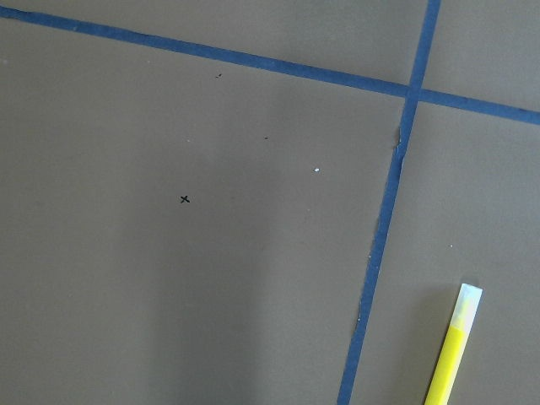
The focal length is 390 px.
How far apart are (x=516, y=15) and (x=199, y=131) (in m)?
0.274

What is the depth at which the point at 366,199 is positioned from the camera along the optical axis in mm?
323

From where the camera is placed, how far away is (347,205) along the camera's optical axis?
0.324 m

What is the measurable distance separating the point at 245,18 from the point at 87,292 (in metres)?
0.267

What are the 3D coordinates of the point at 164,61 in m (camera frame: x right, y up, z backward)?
(-0.090, 0.117, -0.327)

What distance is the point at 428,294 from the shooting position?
1.058ft

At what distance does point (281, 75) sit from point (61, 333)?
0.953 feet

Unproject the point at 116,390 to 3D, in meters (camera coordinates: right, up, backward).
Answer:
(-0.133, -0.163, -0.336)

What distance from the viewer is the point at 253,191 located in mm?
327

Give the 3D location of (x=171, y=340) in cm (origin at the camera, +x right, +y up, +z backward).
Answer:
(-8.5, -11.9, -33.3)

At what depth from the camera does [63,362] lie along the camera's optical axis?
0.338 m

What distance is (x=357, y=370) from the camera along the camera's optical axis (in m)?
0.327

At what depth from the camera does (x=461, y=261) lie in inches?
12.62

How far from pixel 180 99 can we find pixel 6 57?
0.156 metres

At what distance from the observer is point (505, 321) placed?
0.320 m

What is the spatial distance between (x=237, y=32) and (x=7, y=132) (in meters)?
0.215

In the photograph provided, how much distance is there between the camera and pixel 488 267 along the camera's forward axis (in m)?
0.320

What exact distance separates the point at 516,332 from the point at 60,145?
1.355 feet
